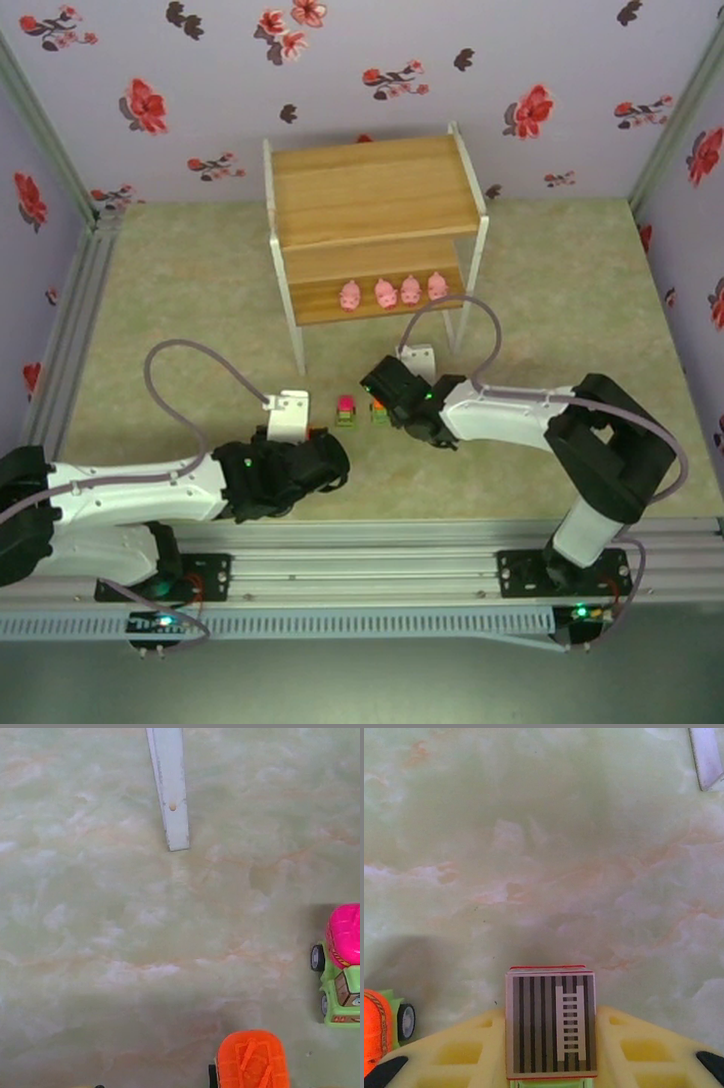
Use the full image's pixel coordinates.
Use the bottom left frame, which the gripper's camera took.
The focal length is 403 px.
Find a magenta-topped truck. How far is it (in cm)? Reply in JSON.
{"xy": [357, 962], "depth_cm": 16.8}
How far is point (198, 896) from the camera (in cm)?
21.5
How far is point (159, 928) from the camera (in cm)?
20.7
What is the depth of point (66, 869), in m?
0.221
